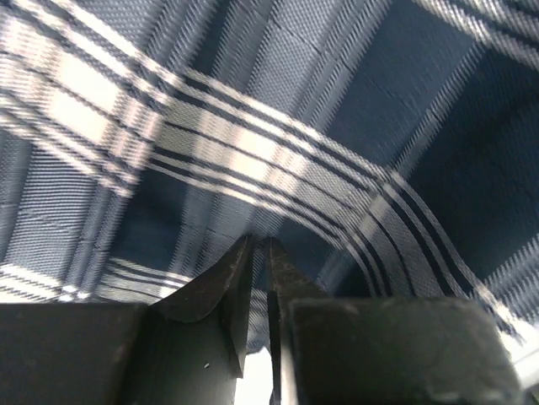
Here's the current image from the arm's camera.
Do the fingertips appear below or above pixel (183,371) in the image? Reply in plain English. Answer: The fingertips appear above pixel (183,371) in the image.
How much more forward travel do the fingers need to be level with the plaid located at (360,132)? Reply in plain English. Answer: Counting only the direction the gripper points, the plaid located at (360,132) is ahead of the jaw tips by 2.3 centimeters.
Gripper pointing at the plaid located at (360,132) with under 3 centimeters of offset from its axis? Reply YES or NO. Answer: NO
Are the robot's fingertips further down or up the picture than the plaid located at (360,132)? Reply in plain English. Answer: In the picture, the robot's fingertips appear further down.
